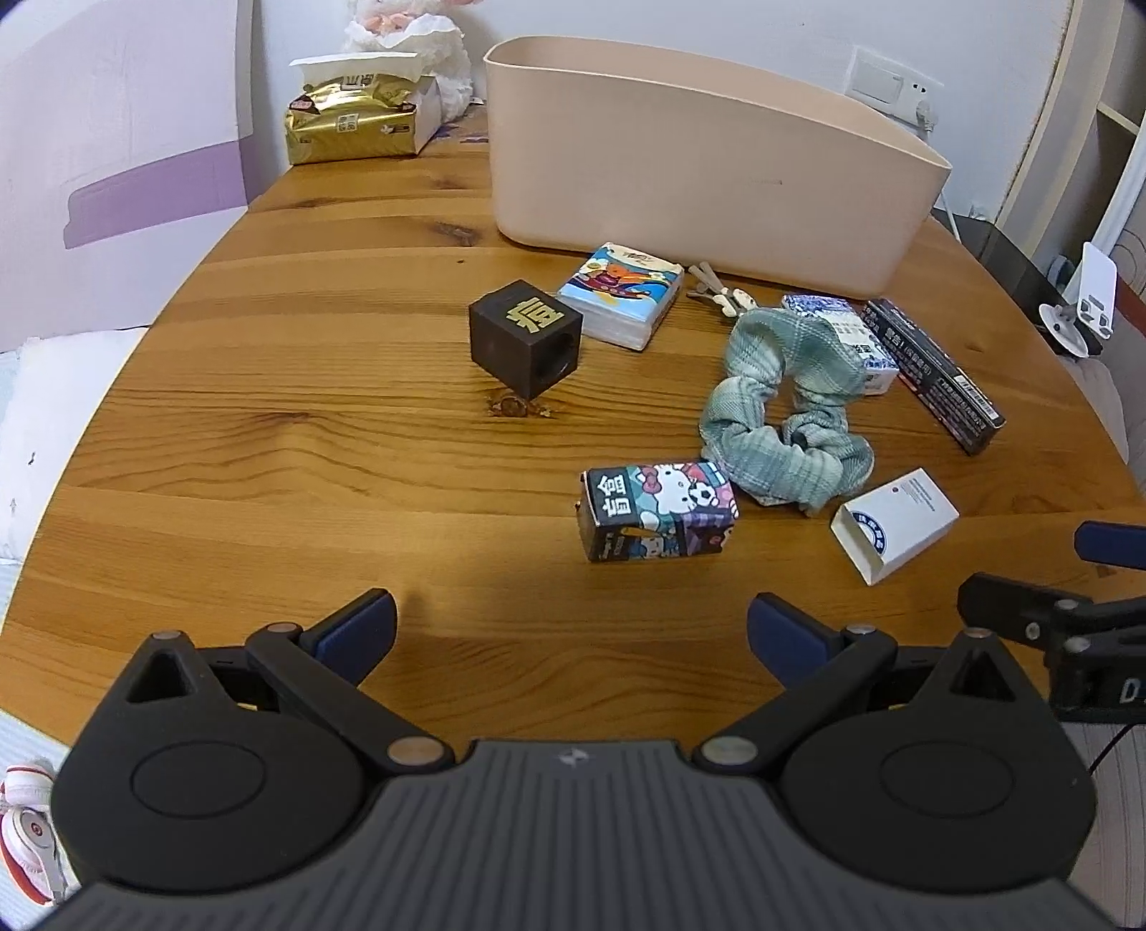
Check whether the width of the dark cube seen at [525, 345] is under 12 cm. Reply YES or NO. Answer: YES
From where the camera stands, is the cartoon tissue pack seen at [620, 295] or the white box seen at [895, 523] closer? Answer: the white box
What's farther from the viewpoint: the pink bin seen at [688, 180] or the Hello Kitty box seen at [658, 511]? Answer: the pink bin
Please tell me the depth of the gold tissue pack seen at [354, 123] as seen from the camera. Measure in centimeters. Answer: 37.8 cm
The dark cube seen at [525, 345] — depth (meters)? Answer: 0.209 m
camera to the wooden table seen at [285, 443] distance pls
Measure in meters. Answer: 0.206 m
